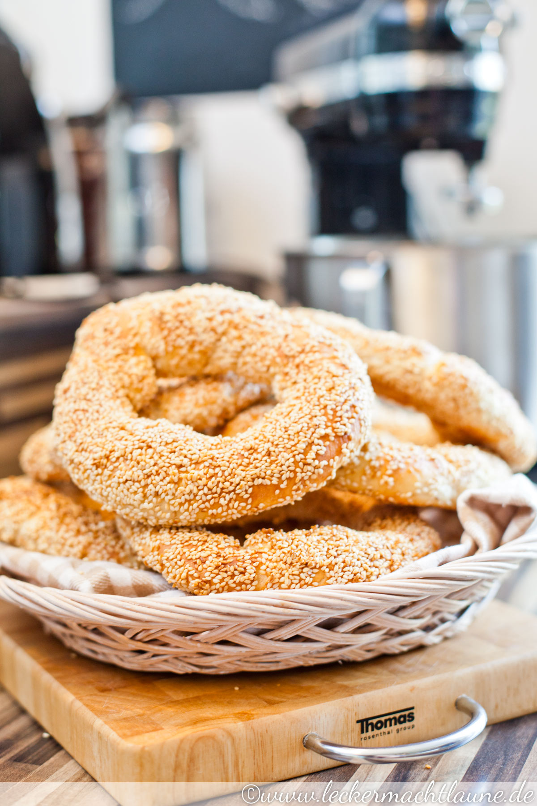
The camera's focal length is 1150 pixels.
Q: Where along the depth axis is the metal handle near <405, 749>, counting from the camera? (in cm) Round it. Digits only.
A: 56
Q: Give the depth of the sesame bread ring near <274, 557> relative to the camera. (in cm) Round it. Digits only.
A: 59
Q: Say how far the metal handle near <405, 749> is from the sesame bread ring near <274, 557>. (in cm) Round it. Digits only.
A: 11
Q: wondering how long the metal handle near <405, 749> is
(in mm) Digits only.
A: 87
